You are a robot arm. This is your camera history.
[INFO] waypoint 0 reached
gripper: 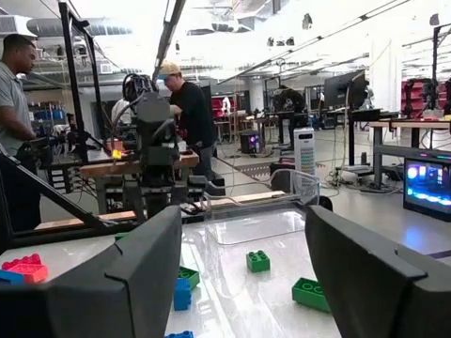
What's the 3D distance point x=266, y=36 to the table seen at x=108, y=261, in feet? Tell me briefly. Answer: Close to 18.2 feet.
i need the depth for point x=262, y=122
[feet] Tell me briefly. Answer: Estimated at 17.5 feet.
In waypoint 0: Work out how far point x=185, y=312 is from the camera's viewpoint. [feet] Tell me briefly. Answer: 1.4 feet.
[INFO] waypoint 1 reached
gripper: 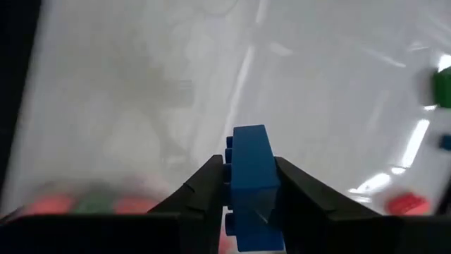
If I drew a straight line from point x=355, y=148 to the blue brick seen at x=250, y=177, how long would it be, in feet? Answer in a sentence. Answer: My estimate is 1.1 feet.
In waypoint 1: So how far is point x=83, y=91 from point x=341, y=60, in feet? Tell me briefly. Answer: ~1.1 feet
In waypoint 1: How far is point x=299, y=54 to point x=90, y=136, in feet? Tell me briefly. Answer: 0.9 feet
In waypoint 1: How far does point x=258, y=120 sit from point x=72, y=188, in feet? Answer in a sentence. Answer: That's roughly 0.8 feet.
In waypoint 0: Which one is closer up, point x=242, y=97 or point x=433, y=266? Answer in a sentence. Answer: Pretty sure it's point x=433, y=266.
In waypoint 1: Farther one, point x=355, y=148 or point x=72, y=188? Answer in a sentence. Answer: Point x=355, y=148 sits farther back.
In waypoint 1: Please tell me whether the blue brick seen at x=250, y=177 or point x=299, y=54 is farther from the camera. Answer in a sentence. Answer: My answer is point x=299, y=54.
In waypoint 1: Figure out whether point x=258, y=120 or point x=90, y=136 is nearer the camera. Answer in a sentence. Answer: Pretty sure it's point x=90, y=136.
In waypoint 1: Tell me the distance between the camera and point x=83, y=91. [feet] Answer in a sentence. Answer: Point x=83, y=91 sits about 0.8 feet away.
